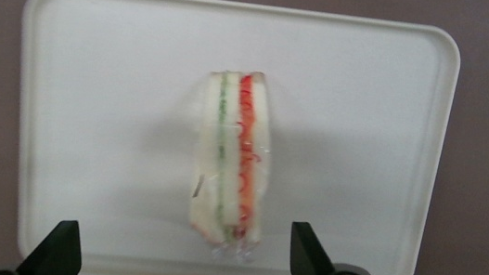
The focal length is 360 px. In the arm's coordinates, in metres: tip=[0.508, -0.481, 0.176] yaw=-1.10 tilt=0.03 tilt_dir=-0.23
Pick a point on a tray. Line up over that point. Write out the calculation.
Tray: at (102, 117)
Where the gripper would land: (195, 153)
Gap right in the picture: about -0.083 m
Gap up in the picture: about 0.026 m
Picture right, in the arm's axes = (cos(yaw), sin(yaw)) = (cos(-1.10), sin(-1.10)) = (0.454, -0.891)
Picture up, in the arm's axes = (-sin(yaw), cos(yaw)) = (0.891, 0.454)
Move = gap right * picture right + gap up * picture up = -0.083 * (0.454, -0.891) + 0.026 * (0.891, 0.454) = (-0.015, 0.086) m
Goal = tip + move = (0.508, -0.481) + (-0.015, 0.086) = (0.493, -0.395) m
Distance to move = sqrt((-0.015)^2 + 0.086^2) = 0.087 m
Lined up before the move (within 0.02 m)? 0.087 >= 0.02, so no
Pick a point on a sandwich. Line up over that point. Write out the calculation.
Sandwich: at (233, 163)
Where the gripper would land: (195, 153)
Gap right in the picture: about 0.028 m
Gap up in the picture: about 0.000 m
Picture right, in the arm's axes = (cos(yaw), sin(yaw)) = (cos(-1.10), sin(-1.10)) = (0.454, -0.891)
Picture up, in the arm's axes = (-sin(yaw), cos(yaw)) = (0.891, 0.454)
Move = gap right * picture right + gap up * picture up = 0.028 * (0.454, -0.891) + 0.000 * (0.891, 0.454) = (0.013, -0.025) m
Goal = tip + move = (0.508, -0.481) + (0.013, -0.025) = (0.521, -0.506) m
Distance to move = sqrt(0.013^2 + (-0.025)^2) = 0.028 m
Lined up before the move (within 0.02 m)? 0.028 >= 0.02, so no
